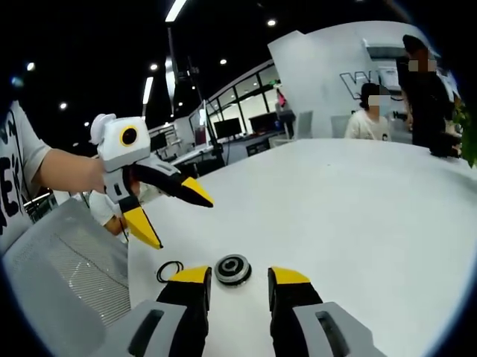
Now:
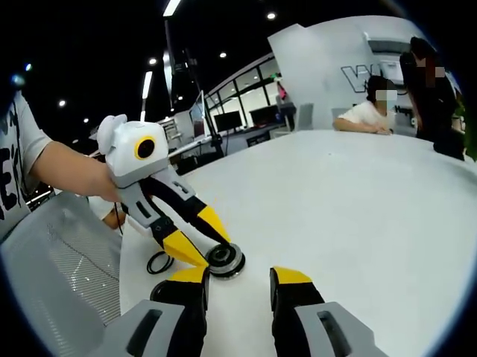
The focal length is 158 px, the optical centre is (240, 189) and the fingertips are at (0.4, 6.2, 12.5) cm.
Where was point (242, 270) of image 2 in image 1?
[248, 279]
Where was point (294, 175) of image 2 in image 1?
[294, 186]
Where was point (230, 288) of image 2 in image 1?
[237, 295]
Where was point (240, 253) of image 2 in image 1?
[247, 263]
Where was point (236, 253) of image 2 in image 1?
[244, 263]
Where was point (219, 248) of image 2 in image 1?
[228, 259]
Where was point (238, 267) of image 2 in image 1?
[245, 276]
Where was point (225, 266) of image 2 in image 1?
[234, 276]
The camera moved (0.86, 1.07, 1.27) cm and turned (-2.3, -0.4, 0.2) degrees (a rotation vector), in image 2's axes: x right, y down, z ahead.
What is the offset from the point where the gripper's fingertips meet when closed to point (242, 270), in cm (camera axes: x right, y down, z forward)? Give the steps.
Match in image 1: (248, 279)
Lens distortion: too large to triangulate
Depth ≈ 15.4 cm
Right of the camera ≈ 0.2 cm
Down from the camera ≈ 8.7 cm
Offset = (right, down, depth) - fingertips = (0.2, 8.7, 15.4) - (0.4, 6.2, 12.5) = (-0.2, 2.5, 2.9) cm
Between the fingers? no
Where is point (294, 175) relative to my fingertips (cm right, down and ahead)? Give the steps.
Match in image 1: (294, 186)
Lens distortion: small
Corrected for the turn = (294, 186) rotated by (2.3, 0.4, -0.2) degrees = (295, 179)
Parallax in y = 179 - 175 = 4 px, too small to triangulate
Depth ≈ 34.4 cm
Right of the camera ≈ 12.2 cm
Down from the camera ≈ -3.3 cm
Offset = (right, down, depth) - fingertips = (12.2, -3.3, 34.4) - (0.4, 6.2, 12.5) = (11.8, -9.5, 21.9) cm
Between the fingers? no
